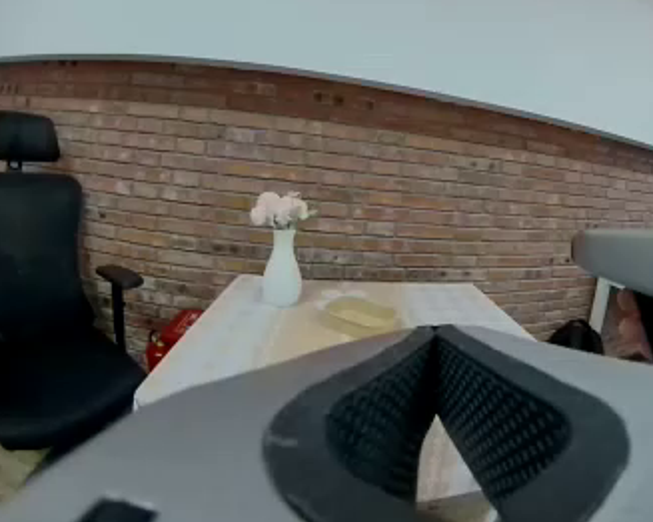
**How far does the spot at pixel 488,7 lie from the point of view of this shot (cm)? Leave out the unit.**
76

**please estimate depth for the spot at pixel 162,121
Measure in cm. Leave out the unit.**
109

**Compute the depth of the spot at pixel 608,127 in camera coordinates. Measure in cm. Leave out the unit.**
86

